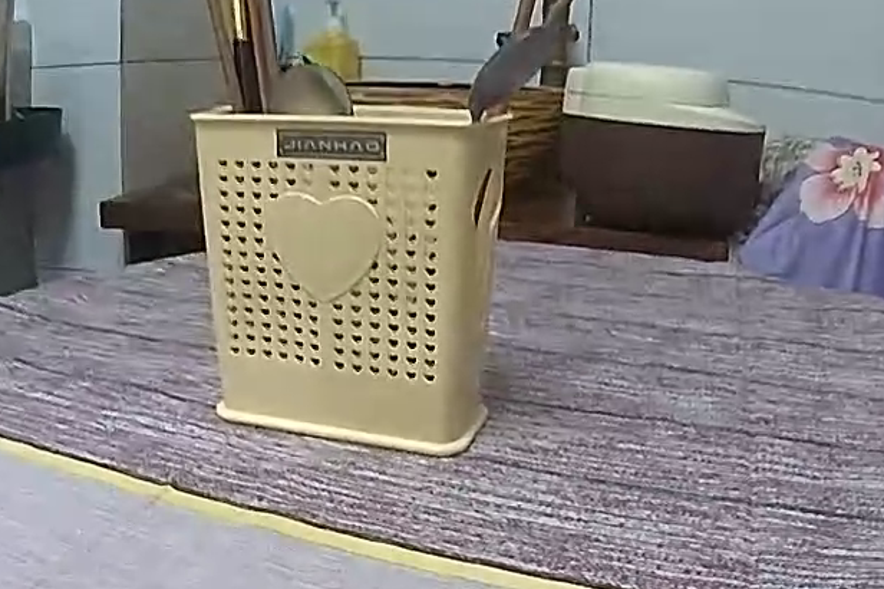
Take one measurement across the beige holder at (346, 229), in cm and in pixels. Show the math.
Physical size ≈ 15.5 cm
Opposite edges: (349, 117), (349, 440)
Size in pixels = 440 - 117 = 323 px
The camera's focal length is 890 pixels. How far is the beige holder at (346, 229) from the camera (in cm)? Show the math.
Distance from the camera = focal length · physical size / size in pixels = 890 · 15.5 / 323 = 42.7 cm
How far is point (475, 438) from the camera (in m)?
0.43
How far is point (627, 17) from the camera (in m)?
1.33
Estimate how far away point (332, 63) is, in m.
1.38
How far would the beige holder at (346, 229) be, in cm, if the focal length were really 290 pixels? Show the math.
Distance from the camera = focal length · physical size / size in pixels = 290 · 15.5 / 323 = 13.9 cm
